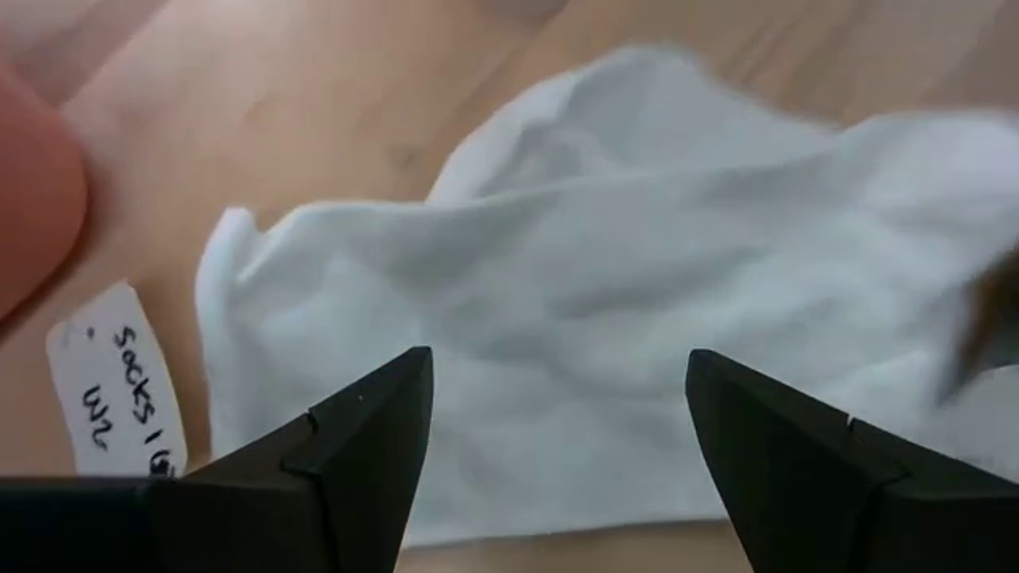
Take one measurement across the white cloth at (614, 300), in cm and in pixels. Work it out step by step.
Actual span: about 12.0 cm
Edges: (593, 64), (635, 521)
Span in pixels = sqrt((635 - 593)^2 + (521 - 64)^2) = 459 px
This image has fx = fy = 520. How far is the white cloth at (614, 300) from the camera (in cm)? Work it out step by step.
Depth = focal length * actual span / span in pixels = 520 * 12.0 / 459 = 13.6 cm
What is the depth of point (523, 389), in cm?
12.9
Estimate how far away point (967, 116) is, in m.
0.137
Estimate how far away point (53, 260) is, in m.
0.133
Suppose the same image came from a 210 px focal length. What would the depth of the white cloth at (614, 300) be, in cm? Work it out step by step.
Depth = focal length * actual span / span in pixels = 210 * 12.0 / 459 = 5.5 cm
